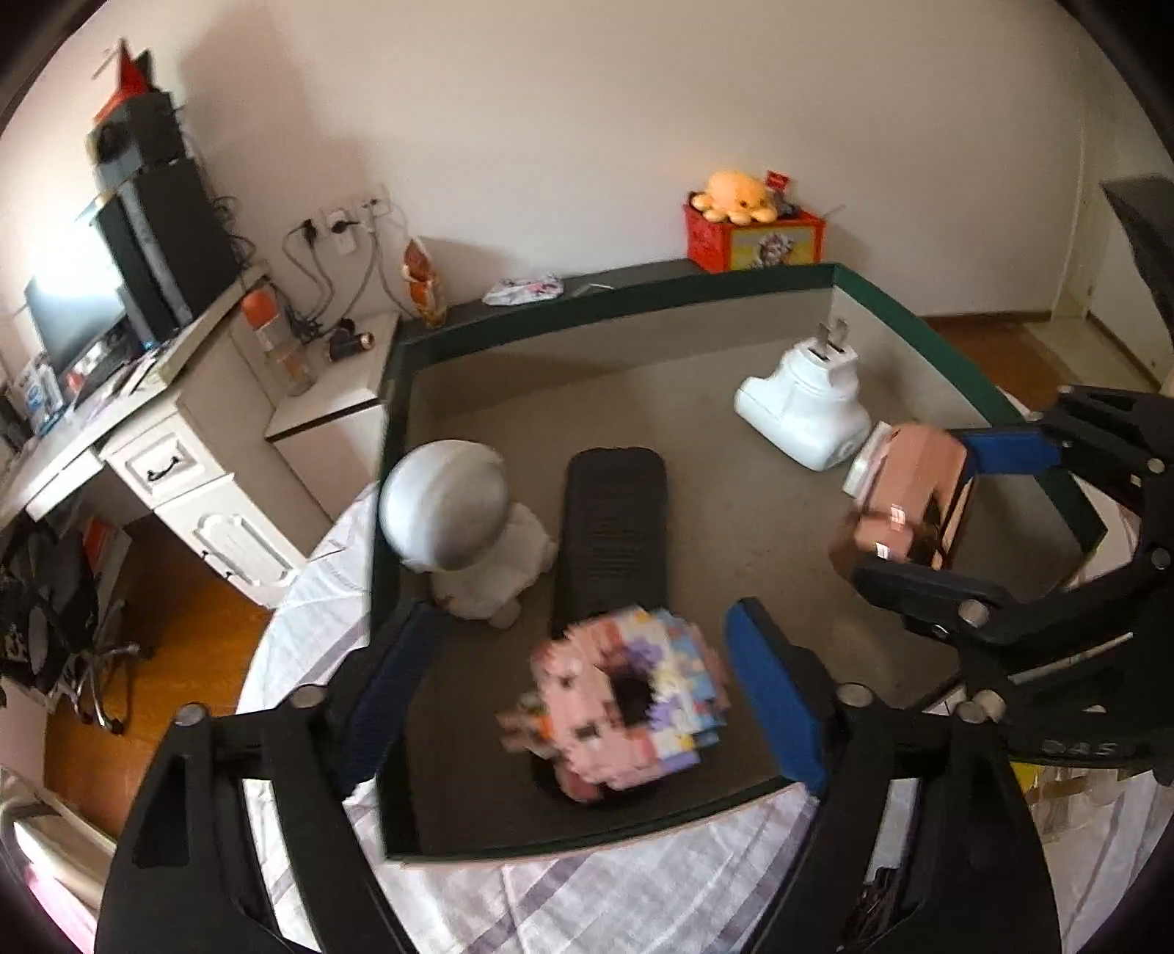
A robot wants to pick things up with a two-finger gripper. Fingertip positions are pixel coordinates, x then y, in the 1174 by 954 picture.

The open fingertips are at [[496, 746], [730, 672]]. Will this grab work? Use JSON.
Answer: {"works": true}

